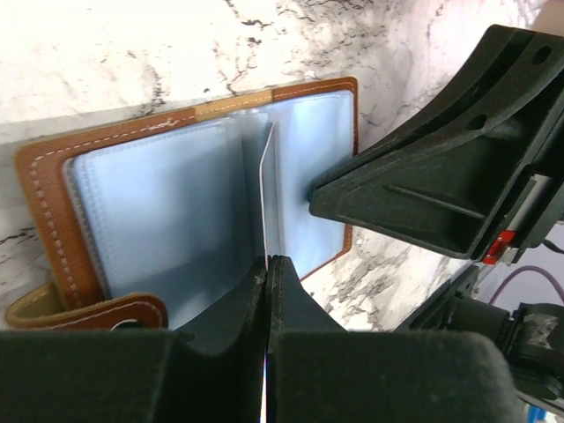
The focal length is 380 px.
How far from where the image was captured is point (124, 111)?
0.402 feet

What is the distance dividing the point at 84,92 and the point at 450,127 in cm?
14.1

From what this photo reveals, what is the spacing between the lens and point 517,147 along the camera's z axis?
0.526ft

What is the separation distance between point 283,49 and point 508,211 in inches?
4.83

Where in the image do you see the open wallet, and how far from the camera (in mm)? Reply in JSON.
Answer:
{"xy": [44, 203], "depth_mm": 106}

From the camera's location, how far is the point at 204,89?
0.142 m

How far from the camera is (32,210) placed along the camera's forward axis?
0.105 metres

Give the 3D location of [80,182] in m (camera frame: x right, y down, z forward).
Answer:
(-0.058, -0.008, 0.111)

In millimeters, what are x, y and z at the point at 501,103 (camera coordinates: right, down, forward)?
(90, -44, 153)

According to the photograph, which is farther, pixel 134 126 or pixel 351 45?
pixel 351 45

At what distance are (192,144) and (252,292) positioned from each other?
63mm

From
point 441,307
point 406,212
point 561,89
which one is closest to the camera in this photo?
point 561,89

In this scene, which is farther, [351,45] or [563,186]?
[351,45]

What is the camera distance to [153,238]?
134mm

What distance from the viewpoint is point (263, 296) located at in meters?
0.103

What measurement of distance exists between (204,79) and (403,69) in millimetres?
159

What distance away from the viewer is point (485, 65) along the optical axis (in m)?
0.173

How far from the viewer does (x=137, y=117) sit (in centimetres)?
12.6
